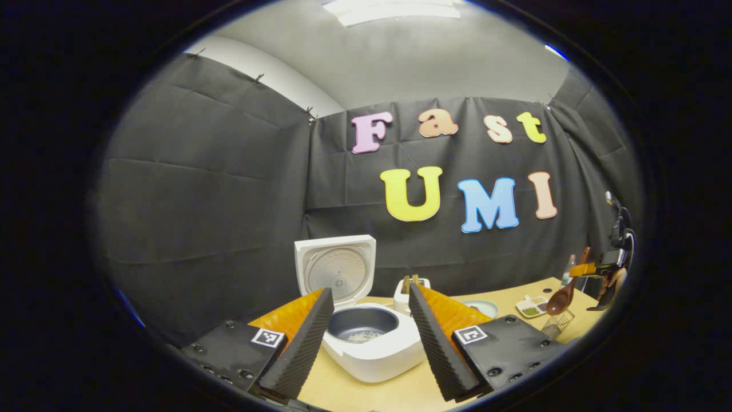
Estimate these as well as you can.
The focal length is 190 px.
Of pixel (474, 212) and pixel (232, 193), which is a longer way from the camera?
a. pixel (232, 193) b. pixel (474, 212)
b
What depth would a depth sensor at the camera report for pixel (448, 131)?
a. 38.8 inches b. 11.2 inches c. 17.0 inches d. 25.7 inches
a
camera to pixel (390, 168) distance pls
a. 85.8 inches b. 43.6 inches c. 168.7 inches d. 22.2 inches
b
